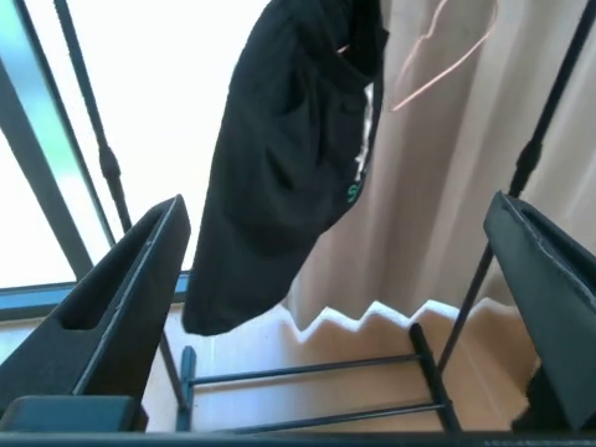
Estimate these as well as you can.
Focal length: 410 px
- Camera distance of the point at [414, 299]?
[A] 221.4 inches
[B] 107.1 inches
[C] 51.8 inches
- C
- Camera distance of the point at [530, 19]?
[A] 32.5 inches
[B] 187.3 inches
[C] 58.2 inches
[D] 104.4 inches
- A
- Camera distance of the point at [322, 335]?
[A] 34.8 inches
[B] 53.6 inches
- B
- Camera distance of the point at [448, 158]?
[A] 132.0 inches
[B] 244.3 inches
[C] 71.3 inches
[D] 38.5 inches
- D
